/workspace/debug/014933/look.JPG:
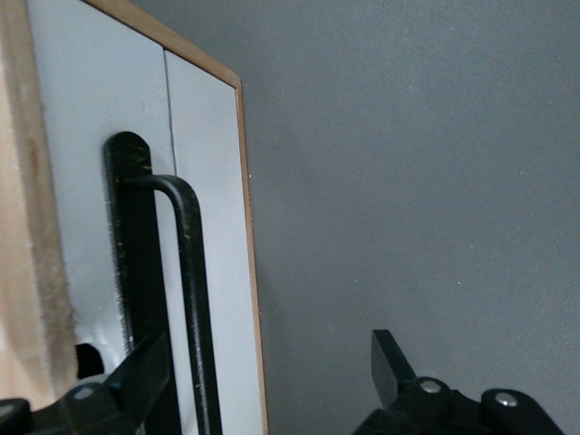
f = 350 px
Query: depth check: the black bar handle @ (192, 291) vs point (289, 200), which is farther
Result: Of the black bar handle @ (192, 291) and point (289, 200), the camera is farther from point (289, 200).
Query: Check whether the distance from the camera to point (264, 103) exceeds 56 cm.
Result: No
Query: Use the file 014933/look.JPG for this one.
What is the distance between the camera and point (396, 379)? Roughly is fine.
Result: From the lens, point (396, 379) is about 11 cm away.
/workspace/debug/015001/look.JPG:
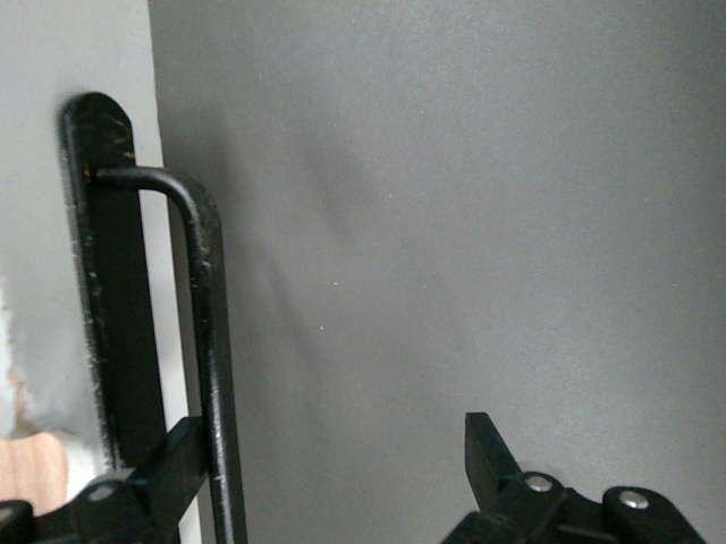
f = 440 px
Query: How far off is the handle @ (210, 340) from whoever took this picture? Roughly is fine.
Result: Seen from the camera, the handle @ (210, 340) lies at a depth of 13 cm.
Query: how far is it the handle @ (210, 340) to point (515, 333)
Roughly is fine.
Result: The distance of the handle @ (210, 340) from point (515, 333) is about 21 cm.
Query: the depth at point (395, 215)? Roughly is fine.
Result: From the lens, point (395, 215) is about 28 cm away.
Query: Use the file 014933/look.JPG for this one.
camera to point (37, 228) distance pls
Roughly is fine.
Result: The estimated depth of point (37, 228) from the camera is 12 cm.
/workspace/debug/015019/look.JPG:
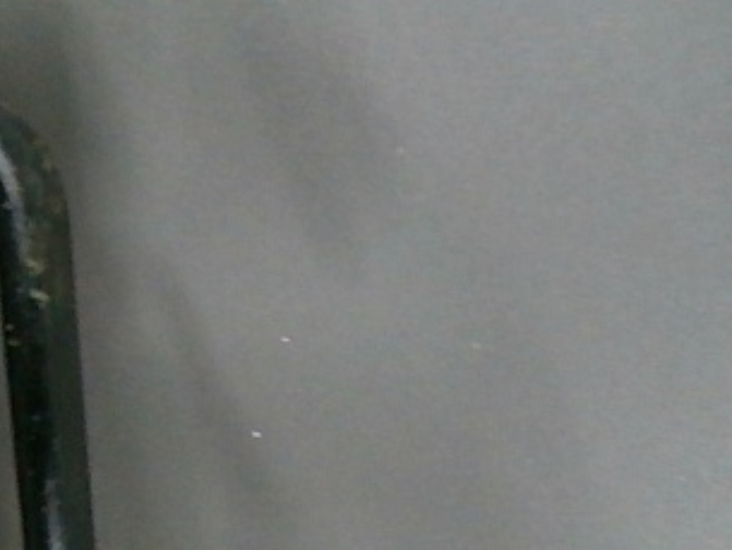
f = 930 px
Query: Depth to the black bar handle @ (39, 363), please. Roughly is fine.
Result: The estimated depth of the black bar handle @ (39, 363) from the camera is 13 cm.
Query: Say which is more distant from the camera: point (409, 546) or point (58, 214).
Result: Looking at point (409, 546) and point (58, 214), the one further back is point (409, 546).
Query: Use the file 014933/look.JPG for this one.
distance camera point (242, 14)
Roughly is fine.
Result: The distance between the lens and point (242, 14) is 31 cm.
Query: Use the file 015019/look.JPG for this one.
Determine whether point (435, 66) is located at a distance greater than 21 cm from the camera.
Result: Yes
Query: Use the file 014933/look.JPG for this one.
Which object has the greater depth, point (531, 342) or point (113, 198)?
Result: As for point (531, 342) and point (113, 198), the farther away is point (531, 342).
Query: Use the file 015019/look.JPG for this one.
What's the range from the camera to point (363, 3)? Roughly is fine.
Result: The camera sees point (363, 3) at a depth of 27 cm.
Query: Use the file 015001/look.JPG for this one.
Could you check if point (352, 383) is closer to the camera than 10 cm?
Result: No
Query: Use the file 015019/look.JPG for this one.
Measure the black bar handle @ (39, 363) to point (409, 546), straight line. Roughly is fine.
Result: The real-world distance between the black bar handle @ (39, 363) and point (409, 546) is approximately 19 cm.
